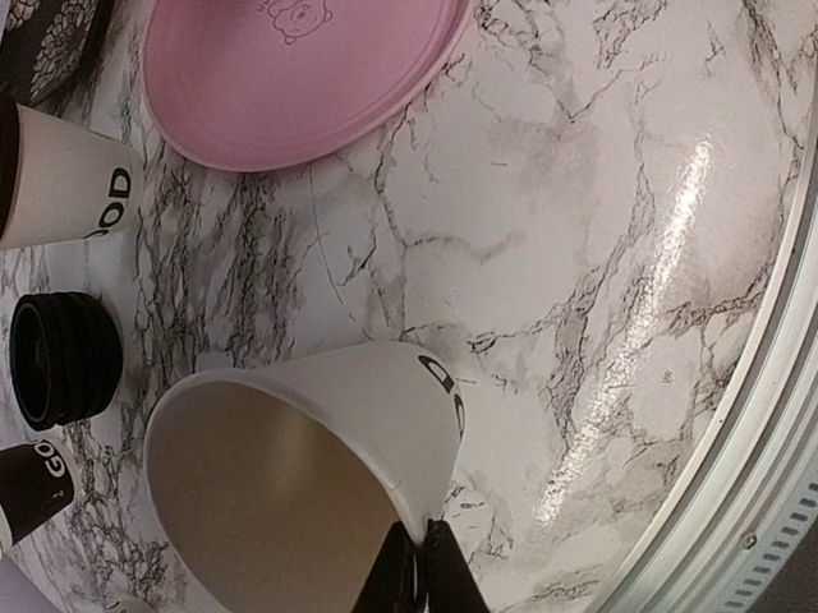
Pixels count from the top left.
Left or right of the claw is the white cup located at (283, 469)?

left

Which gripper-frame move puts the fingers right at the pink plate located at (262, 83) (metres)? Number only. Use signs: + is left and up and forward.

+0.085, +0.117, +0.171

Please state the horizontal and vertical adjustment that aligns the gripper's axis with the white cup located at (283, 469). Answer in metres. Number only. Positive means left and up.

+0.051, -0.028

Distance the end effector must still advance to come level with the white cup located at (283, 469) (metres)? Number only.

0.050

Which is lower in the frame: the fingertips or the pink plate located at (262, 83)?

the fingertips

